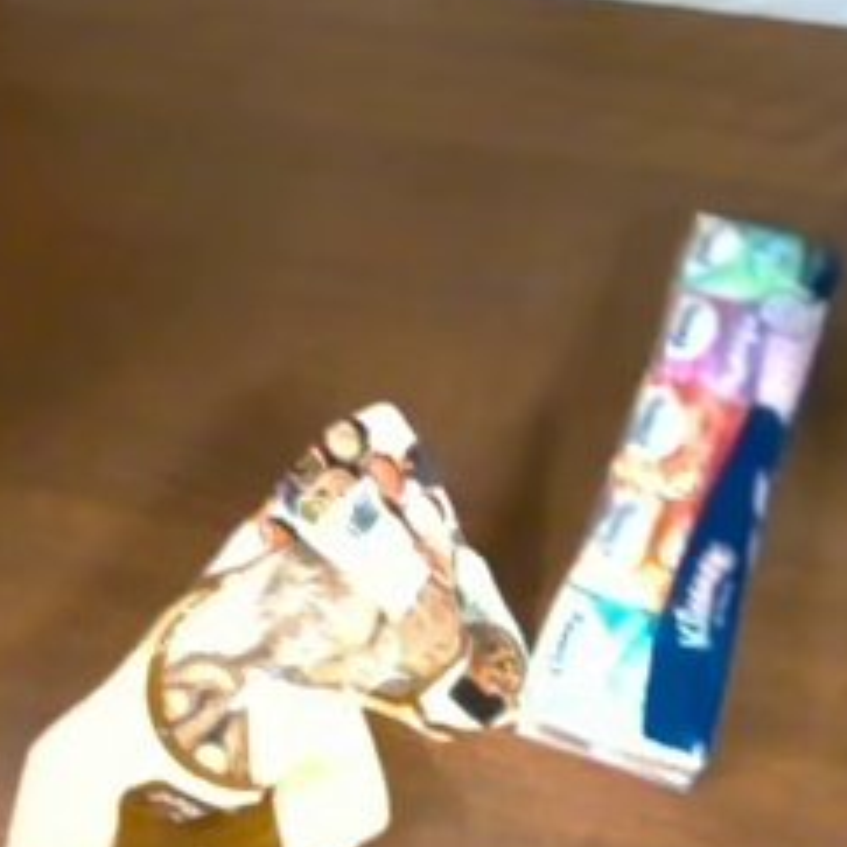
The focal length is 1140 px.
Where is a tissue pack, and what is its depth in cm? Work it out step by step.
Location: (701, 488)
Opposite edges: (607, 471), (764, 520)
Apparent size = sqrt((764 - 607)^2 + (520 - 471)^2) = 164 px
True size: about 6.8 cm
Distance = focal length * true size / apparent size = 1140 * 6.8 / 164 = 47.3 cm
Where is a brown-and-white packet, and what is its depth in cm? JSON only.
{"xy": [285, 663], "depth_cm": 45.0}
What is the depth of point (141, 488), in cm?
55.3
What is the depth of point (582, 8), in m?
0.733
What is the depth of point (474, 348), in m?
0.591
